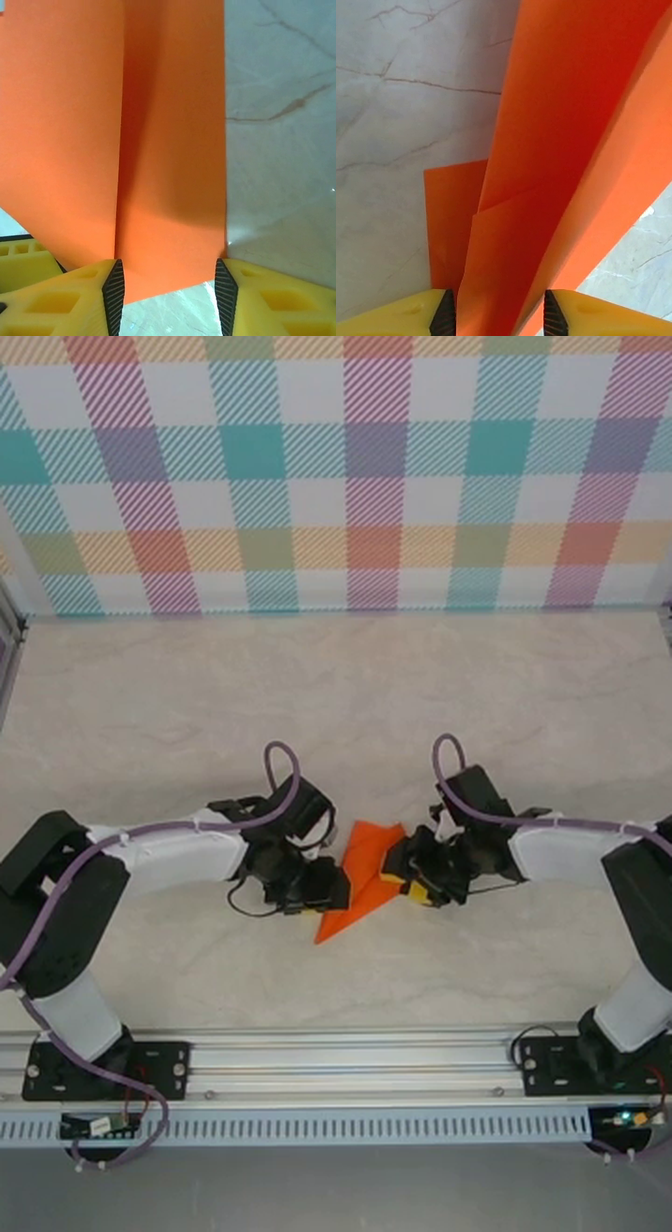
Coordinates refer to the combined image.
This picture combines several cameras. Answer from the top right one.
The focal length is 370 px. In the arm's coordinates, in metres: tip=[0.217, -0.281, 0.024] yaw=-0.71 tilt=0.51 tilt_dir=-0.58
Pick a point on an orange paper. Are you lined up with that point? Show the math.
Orange paper: pixel (604, 130)
Going straight down, the gripper lands at: (487, 293)
Error right in the picture ≈ 0.032 m
Error up in the picture ≈ 0.041 m
Picture right, in the arm's axes = (cos(yaw), sin(yaw)) = (cos(-0.71), sin(-0.71)) = (0.758, -0.652)
Picture up, in the arm's axes = (-sin(yaw), cos(yaw)) = (0.652, 0.758)
Move = error right × picture right + error up × picture up = 0.032 × (0.758, -0.652) + 0.041 × (0.652, 0.758) = (0.051, 0.010) m
Goal = tip + move = (0.217, -0.281) + (0.051, 0.010) = (0.268, -0.271) m
Length of the move = √(0.051² + 0.010²) = 0.052 m
Lined up (within 0.02 m)? 0.052 ≥ 0.02, so no
